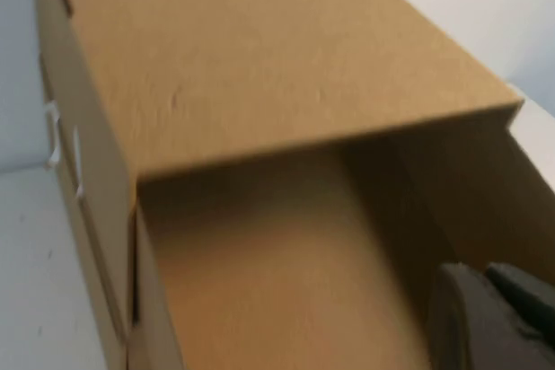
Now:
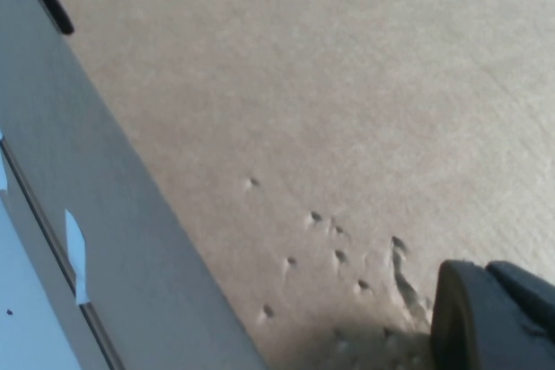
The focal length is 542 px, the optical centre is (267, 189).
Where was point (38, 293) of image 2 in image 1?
[73, 244]
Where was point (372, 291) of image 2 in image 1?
[168, 105]
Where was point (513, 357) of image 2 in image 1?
on the gripper
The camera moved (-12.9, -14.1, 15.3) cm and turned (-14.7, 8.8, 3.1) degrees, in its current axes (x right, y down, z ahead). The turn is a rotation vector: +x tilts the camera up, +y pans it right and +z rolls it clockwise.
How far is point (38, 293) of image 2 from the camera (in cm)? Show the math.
Same point in image 1: (73, 244)
Lens distortion: small
With the camera's turn undone = (73, 244) rotated by (14.7, -8.8, -3.1) degrees = (-29, 116)
Shift in y = 116 - 293 = -177 px
Pixels from centre = 116 - 189 = -73 px
Depth = (focal length * move down - pixels from centre * move ahead) / shift = (542 * (-14.1) - (-73) * 15.3) / (-177) = (-7642.2 - (-1116.9)) / (-177) = -6525.3 / (-177) = 36.9 cm
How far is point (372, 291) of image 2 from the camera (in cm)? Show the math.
Same point in image 1: (168, 105)
Lens distortion: small
With the camera's turn undone = (168, 105) rotated by (14.7, -8.8, -3.1) degrees = (58, -46)
Shift in y = -46 - 291 = -337 px
Pixels from centre = -46 - 189 = -235 px
Depth = (focal length * move down - pixels from centre * move ahead) / shift = (542 * (-14.1) - (-235) * 15.3) / (-337) = (-7642.2 - (-3595.5)) / (-337) = -4046.7 / (-337) = 12.0 cm
